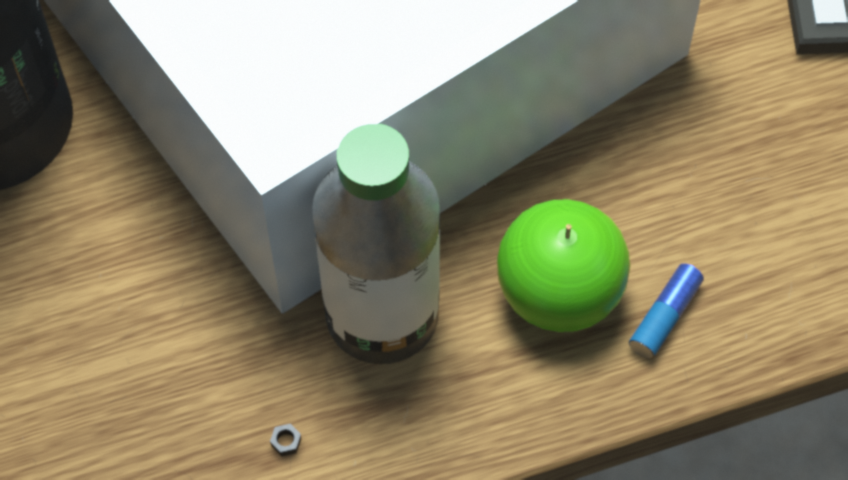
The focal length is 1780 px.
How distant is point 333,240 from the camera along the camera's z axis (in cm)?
76.9

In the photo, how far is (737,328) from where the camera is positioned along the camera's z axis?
870mm

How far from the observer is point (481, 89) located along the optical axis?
0.82 m

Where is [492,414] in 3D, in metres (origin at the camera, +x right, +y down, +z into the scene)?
(0.033, 0.084, 0.850)

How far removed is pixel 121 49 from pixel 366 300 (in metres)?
0.18

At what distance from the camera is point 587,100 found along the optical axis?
909 mm

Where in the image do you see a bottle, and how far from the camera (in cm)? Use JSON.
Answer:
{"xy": [378, 248], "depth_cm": 76.3}

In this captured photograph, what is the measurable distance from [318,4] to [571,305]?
24.0 cm

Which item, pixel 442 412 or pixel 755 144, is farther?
pixel 755 144

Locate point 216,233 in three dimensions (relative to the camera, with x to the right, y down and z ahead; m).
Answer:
(-0.105, -0.003, 0.897)

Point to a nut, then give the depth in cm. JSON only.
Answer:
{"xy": [285, 431], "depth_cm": 84.2}

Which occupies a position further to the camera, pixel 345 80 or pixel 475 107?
pixel 345 80

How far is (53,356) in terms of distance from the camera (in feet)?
2.84

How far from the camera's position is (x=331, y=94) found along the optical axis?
932 mm

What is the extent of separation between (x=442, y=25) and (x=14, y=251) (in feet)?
0.83

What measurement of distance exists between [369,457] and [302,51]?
0.760ft

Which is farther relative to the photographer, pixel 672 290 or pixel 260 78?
pixel 260 78

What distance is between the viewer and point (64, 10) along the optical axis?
0.93 metres

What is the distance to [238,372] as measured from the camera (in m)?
0.86
